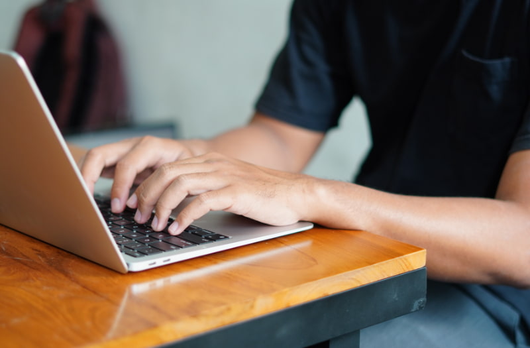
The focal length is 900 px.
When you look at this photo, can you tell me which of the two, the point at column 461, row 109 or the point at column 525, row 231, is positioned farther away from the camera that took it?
The point at column 461, row 109.
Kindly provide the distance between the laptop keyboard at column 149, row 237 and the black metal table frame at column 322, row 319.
195 mm.
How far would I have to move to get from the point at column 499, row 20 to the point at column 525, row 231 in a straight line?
350 mm.
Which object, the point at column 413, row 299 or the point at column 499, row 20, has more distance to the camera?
The point at column 499, row 20.
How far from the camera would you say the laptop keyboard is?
861 mm.
